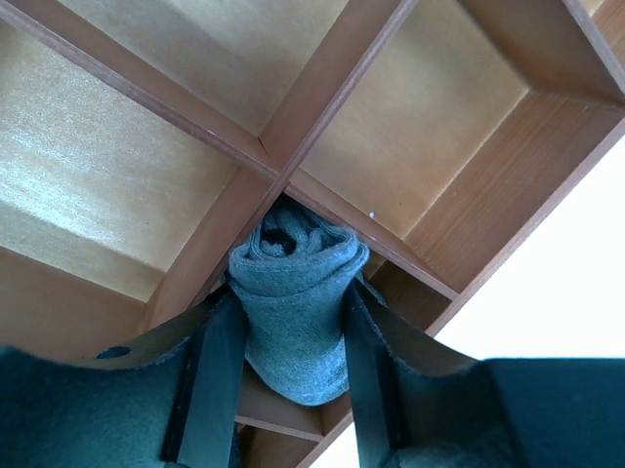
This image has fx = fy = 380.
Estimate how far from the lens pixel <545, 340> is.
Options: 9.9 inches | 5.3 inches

9.9 inches

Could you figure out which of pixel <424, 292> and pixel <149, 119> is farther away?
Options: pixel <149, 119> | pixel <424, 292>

pixel <424, 292>

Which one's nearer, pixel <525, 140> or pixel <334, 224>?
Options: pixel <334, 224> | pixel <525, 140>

pixel <334, 224>

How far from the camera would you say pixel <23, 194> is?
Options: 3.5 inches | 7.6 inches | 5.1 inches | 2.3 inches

5.1 inches

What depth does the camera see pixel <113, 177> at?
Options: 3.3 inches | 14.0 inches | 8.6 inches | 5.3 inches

5.3 inches

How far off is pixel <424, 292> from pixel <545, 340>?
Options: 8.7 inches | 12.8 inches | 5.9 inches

5.9 inches

